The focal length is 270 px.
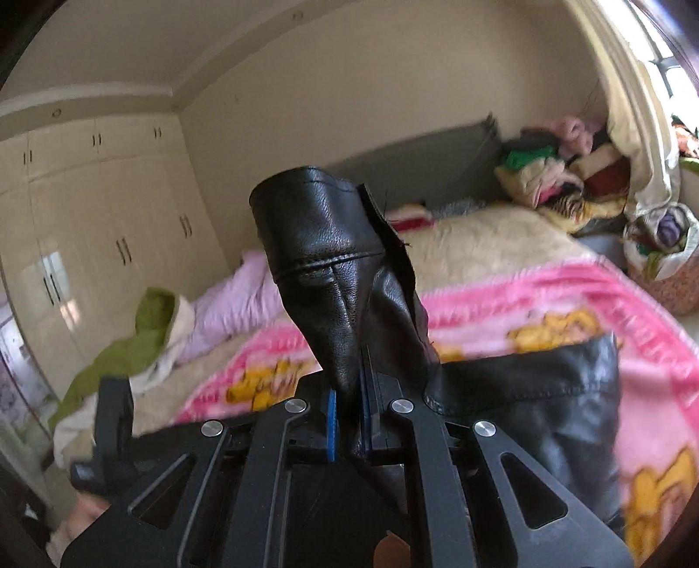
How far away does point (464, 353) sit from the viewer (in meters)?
0.423

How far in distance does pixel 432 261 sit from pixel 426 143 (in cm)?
117.7

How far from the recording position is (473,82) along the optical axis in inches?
57.12

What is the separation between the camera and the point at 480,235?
1055 mm

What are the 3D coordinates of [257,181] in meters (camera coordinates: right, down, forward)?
(-0.867, -1.024, 2.363)

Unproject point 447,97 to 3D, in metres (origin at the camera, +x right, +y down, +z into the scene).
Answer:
(0.765, -1.455, 1.579)

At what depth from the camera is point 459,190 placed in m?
1.676

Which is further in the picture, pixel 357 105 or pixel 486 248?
pixel 357 105

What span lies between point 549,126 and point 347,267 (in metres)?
1.772

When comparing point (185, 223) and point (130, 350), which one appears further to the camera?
point (185, 223)

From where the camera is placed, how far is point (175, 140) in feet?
7.393

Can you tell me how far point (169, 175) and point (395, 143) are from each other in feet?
7.458

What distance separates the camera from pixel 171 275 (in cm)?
215.1

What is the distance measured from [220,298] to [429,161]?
5.219ft

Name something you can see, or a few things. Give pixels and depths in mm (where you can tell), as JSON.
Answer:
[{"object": "lilac quilt", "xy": [236, 302], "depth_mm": 925}, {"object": "filled bag", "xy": [660, 245]}]

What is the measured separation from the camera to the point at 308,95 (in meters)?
1.896

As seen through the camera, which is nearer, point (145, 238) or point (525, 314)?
point (525, 314)

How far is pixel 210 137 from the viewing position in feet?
7.664
